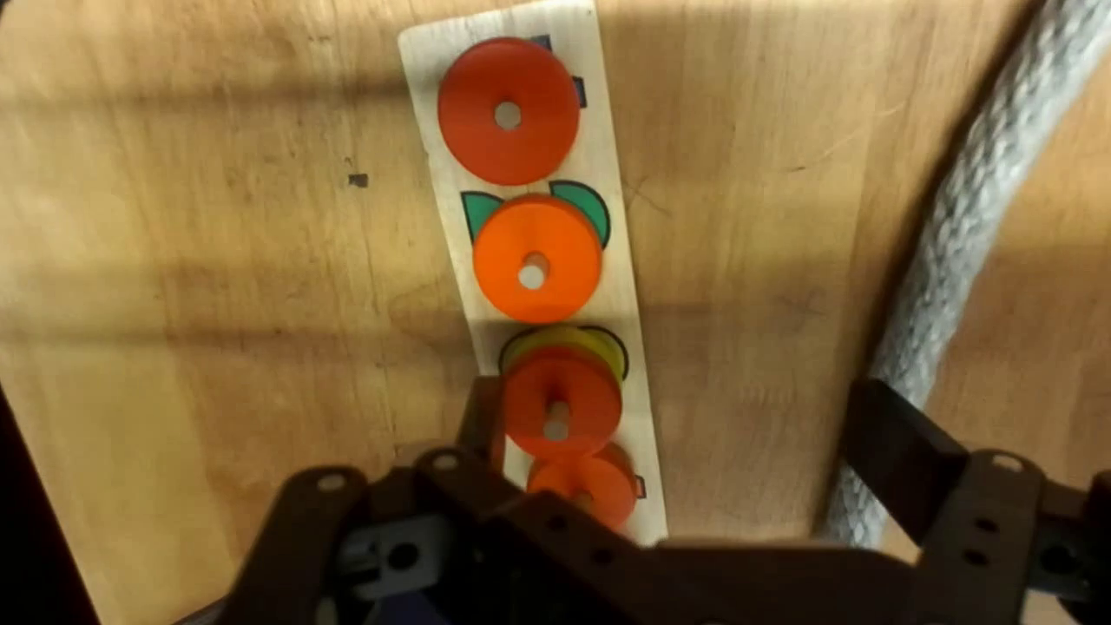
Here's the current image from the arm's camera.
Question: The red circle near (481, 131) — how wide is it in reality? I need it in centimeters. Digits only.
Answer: 3.6

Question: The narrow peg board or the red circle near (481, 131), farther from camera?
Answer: narrow peg board

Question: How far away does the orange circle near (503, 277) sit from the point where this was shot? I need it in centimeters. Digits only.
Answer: 17.8

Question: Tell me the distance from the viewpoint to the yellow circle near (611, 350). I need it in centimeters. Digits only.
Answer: 19.4

